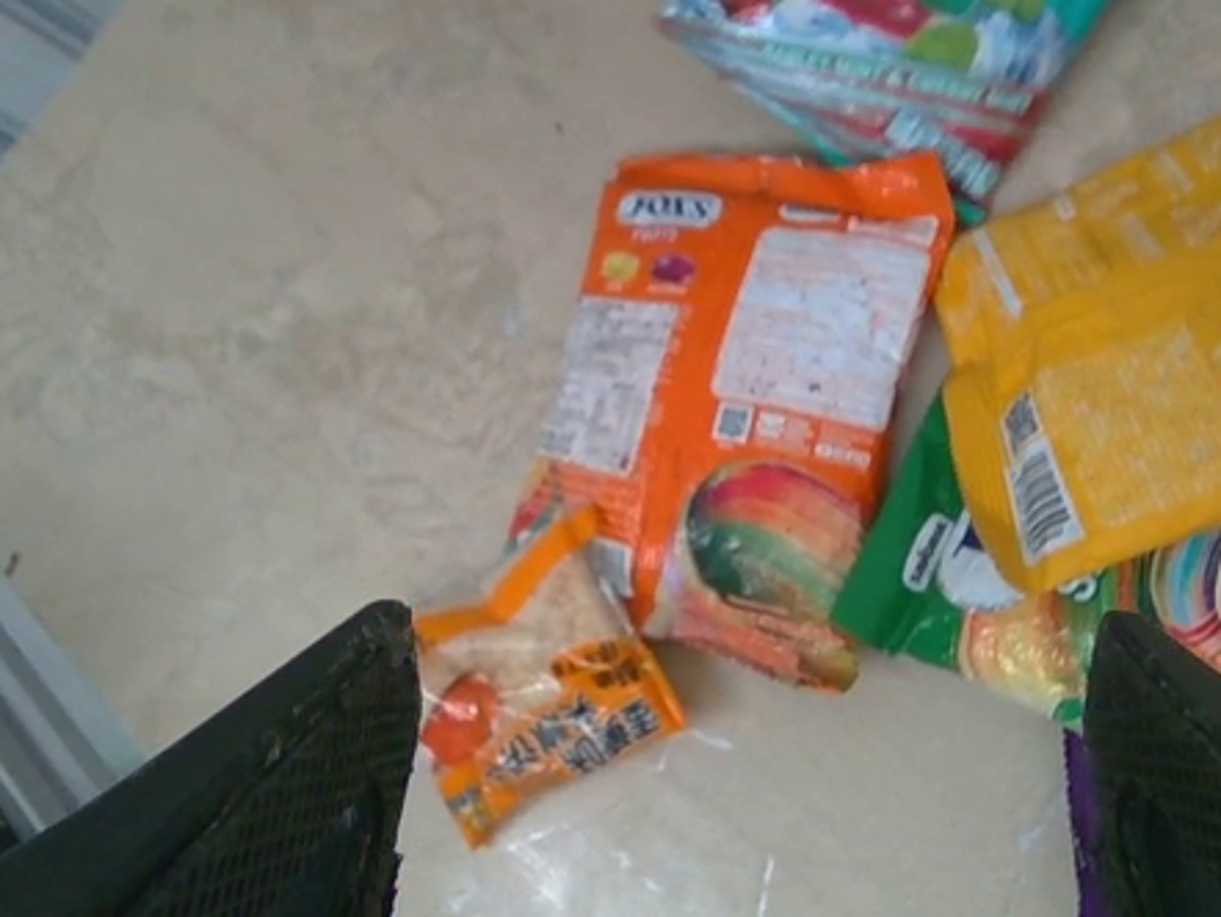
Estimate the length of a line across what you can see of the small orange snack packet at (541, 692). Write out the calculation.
Actual size ≈ 6.5 cm
Endpoints: (484, 594), (587, 771)
Size in pixels = √((587 − 484)² + (771 − 594)²) = 205 px
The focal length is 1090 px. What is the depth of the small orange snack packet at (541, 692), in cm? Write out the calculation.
Depth = focal length × actual size ÷ size in pixels = 1090 × 6.5 ÷ 205 = 34.6 cm
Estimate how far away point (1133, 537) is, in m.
0.265
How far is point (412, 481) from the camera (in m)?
0.411
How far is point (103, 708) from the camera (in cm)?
42.7
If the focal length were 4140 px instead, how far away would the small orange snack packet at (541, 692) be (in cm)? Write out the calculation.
Depth = focal length × actual size ÷ size in pixels = 4140 × 6.5 ÷ 205 = 131.3 cm
